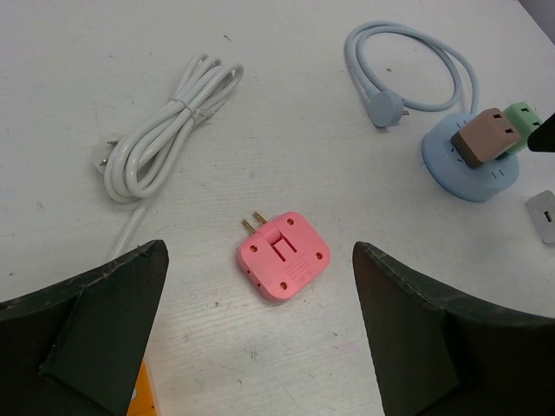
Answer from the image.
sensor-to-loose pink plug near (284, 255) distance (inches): 10.4
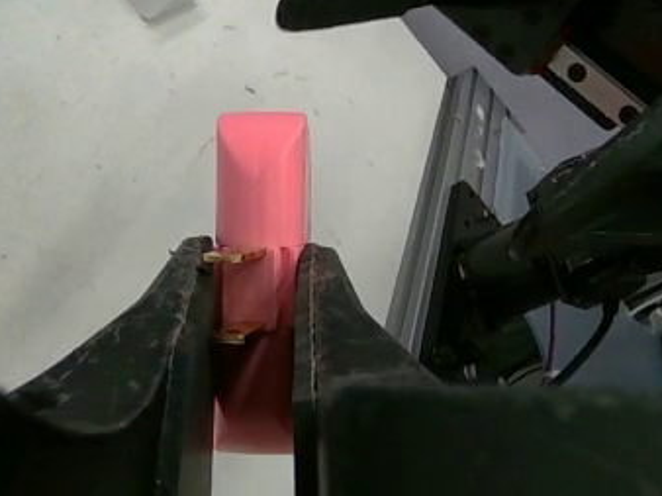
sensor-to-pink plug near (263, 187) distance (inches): 5.3
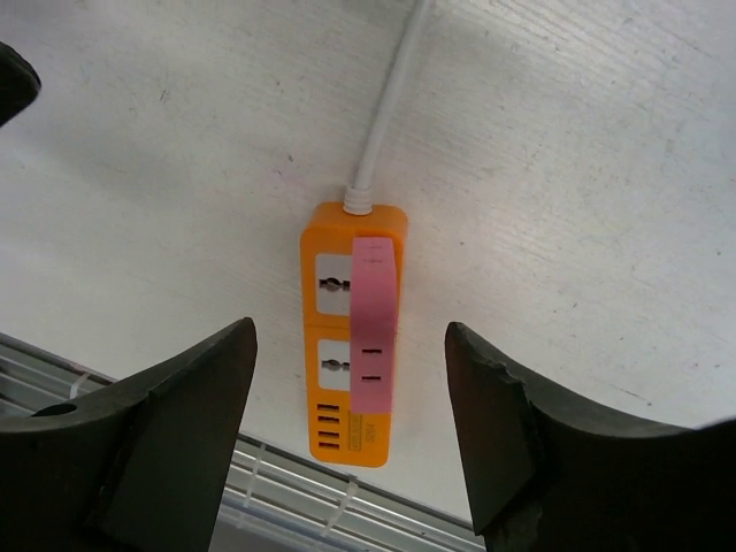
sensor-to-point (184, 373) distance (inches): 3.8
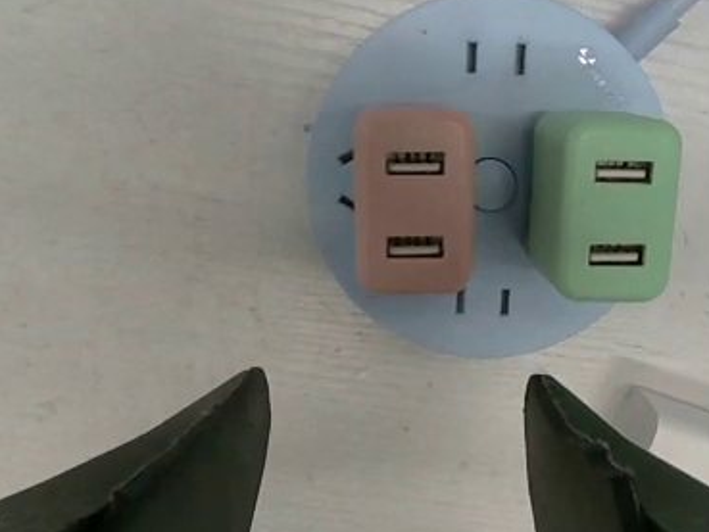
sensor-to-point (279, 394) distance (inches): 10.0
